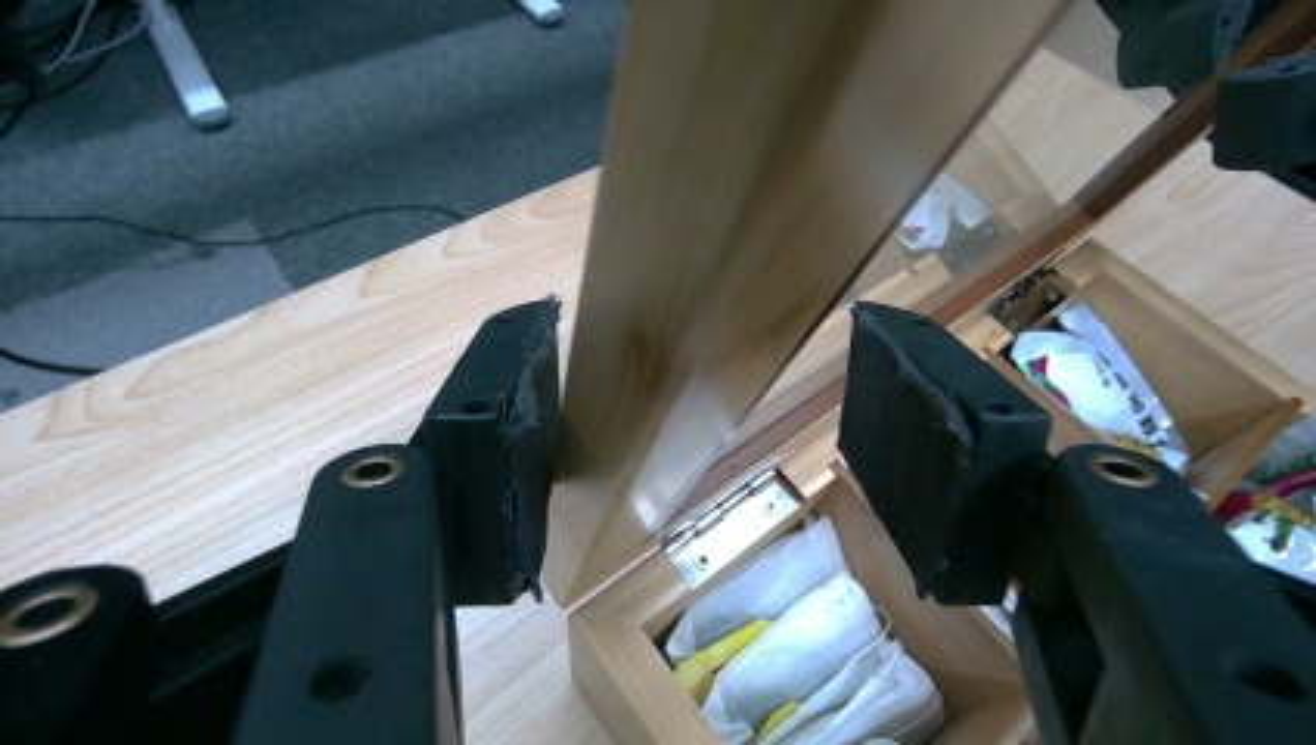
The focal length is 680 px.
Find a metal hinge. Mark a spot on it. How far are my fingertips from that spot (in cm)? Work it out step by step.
Where the fingertips would meet: pixel (718, 384), depth: about 11.2 cm
Metal hinge: pixel (709, 538), depth: about 16.8 cm
Ahead = object depth - fingertip depth = 16.8 - 11.2 = 5.6 cm
Right of the fingertips: about 0.3 cm
Down from the fingertips: about 3.9 cm
Straight-line distance = sqrt(ahead^2 + right^2 + down^2) = sqrt(5.6^2 + 0.3^2 + 3.9^2) = 6.8 cm
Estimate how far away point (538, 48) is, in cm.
157.6
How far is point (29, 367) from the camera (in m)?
0.979
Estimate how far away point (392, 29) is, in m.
1.564
